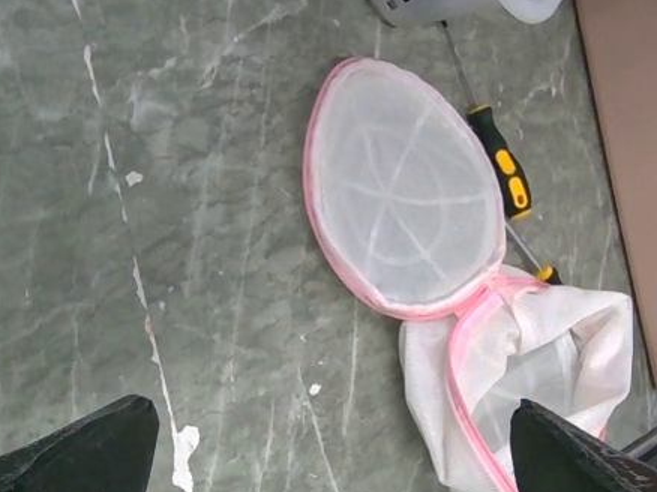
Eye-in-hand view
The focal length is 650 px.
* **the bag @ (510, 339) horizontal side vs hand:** Right
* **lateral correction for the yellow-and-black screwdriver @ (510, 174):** Right
